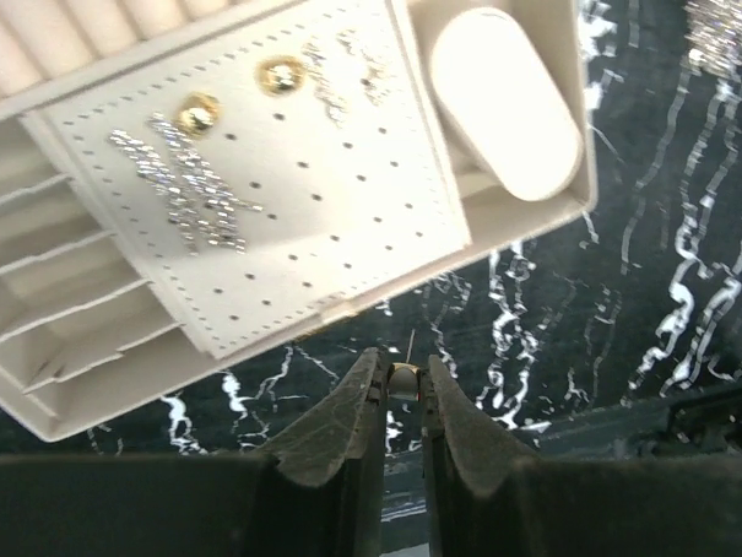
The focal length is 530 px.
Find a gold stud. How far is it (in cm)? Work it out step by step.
Position in the image: (201, 111)
Edges: (186, 133), (211, 96)
Span in pixels = √((211 − 186)² + (133 − 96)²) = 45 px
Real span ≈ 1.3 cm
Distance = focal length × real span / span in pixels = 530 × 1.3 / 45 = 15.3 cm
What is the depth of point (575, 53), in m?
0.169
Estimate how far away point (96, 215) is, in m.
0.160
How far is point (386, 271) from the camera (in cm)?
20.0
